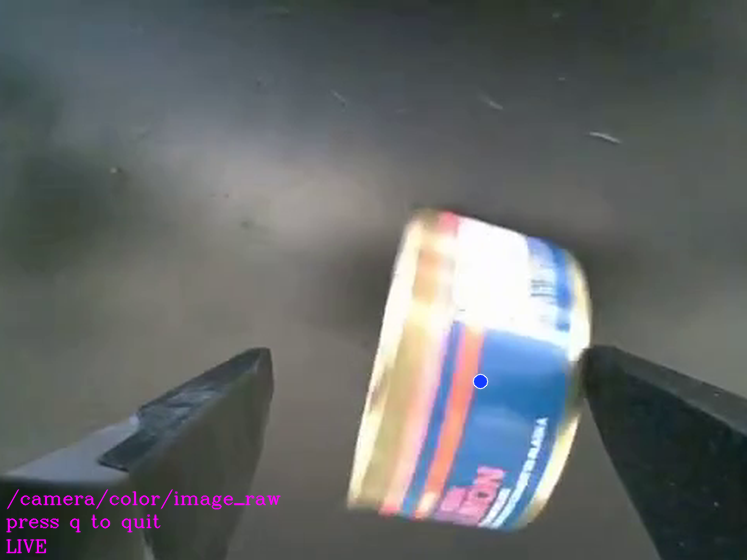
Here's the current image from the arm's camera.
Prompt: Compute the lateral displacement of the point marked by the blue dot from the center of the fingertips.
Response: right by 0.009 m

